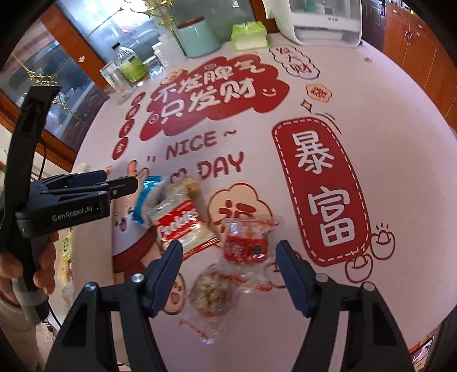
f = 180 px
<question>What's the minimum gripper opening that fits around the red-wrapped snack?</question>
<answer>roughly 45 mm</answer>
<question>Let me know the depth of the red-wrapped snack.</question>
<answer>160 mm.</answer>
